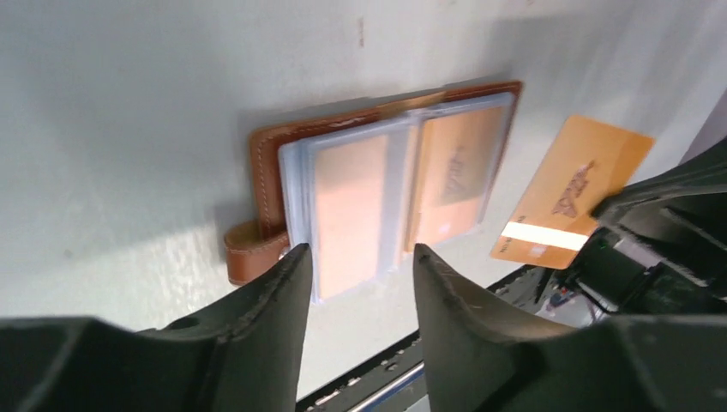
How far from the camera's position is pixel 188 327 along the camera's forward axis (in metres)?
0.069

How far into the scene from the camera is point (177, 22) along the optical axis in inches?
4.12

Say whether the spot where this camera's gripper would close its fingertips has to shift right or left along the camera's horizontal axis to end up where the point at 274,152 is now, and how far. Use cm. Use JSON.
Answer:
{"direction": "left", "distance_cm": 3.2}

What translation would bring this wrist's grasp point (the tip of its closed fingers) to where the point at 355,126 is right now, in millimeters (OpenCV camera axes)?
(-3, -52, 6)

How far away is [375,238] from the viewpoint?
0.624ft

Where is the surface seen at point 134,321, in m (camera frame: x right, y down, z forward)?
(-0.093, 0.046, 0.147)

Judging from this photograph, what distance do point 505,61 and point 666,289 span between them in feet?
1.226

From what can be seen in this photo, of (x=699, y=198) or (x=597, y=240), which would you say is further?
(x=597, y=240)

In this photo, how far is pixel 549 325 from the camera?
2.76 inches

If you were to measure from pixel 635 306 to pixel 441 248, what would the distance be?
1.033ft

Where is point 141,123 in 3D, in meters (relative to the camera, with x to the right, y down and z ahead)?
(-0.069, -0.026, 0.113)

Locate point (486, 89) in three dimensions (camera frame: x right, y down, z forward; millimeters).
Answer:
(65, -63, 195)

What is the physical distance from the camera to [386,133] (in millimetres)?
159

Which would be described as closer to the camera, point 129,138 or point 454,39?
point 129,138

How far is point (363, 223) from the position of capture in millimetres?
178

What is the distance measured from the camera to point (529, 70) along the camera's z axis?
21.7cm

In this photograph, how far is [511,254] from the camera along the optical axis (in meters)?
0.212

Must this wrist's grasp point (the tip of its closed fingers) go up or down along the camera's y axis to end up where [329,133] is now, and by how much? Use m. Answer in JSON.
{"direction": "up", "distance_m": 0.048}

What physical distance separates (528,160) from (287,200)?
20.1 cm

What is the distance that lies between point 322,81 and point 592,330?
12.7cm

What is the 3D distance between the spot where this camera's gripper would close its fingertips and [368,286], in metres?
0.091

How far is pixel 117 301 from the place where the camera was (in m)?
0.138

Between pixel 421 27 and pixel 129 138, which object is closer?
pixel 129 138

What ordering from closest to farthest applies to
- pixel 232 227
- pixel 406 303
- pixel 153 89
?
1. pixel 153 89
2. pixel 232 227
3. pixel 406 303

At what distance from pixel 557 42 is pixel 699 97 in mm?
382

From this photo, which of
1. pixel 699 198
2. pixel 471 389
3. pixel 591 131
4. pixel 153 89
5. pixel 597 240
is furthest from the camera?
pixel 597 240
